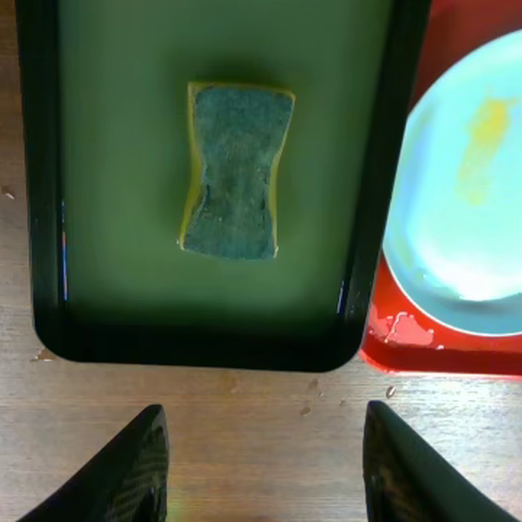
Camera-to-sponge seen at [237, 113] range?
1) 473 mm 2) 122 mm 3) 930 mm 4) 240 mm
4) 240 mm
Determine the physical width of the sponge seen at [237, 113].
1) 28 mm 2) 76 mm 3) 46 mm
3) 46 mm
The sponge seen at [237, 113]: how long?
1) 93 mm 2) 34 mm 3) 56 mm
1) 93 mm
